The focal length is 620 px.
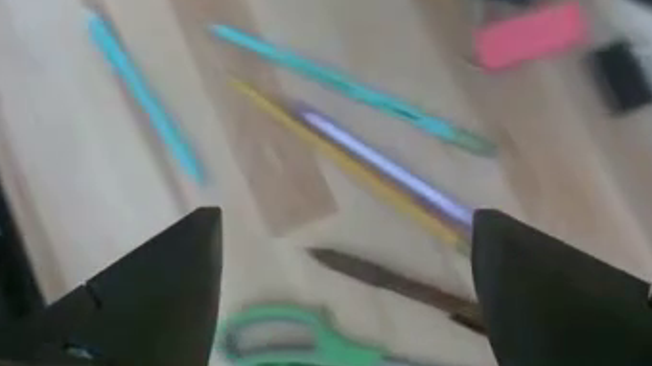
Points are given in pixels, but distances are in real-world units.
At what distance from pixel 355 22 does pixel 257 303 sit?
0.572ft

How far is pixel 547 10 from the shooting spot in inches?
11.76

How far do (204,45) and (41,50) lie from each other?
0.14 meters

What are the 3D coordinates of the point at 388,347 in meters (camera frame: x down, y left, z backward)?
(0.089, -0.033, -0.350)

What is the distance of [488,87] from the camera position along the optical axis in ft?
1.05

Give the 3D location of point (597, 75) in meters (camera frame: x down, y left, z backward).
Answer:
(-0.052, -0.129, -0.299)

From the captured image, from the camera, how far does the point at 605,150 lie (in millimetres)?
303

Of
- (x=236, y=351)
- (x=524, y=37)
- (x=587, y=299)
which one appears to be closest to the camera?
(x=587, y=299)

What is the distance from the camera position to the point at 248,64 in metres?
0.36

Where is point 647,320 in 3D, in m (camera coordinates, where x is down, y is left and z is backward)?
(0.015, -0.034, -0.070)

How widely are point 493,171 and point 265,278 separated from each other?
145 mm

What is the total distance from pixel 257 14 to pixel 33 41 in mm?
181

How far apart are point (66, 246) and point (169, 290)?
389mm

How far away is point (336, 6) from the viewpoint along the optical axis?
1.124 ft

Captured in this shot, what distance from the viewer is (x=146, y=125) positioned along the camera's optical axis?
0.39 metres

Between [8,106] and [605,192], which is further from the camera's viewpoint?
[8,106]

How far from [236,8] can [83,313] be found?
322 mm

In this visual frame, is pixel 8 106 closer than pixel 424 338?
No

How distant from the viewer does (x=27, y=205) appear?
1.434 feet

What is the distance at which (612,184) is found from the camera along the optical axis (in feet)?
0.99

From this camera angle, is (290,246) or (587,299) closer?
(587,299)

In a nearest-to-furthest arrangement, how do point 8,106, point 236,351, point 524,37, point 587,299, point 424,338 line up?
point 587,299 < point 524,37 < point 424,338 < point 236,351 < point 8,106

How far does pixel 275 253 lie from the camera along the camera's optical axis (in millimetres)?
369
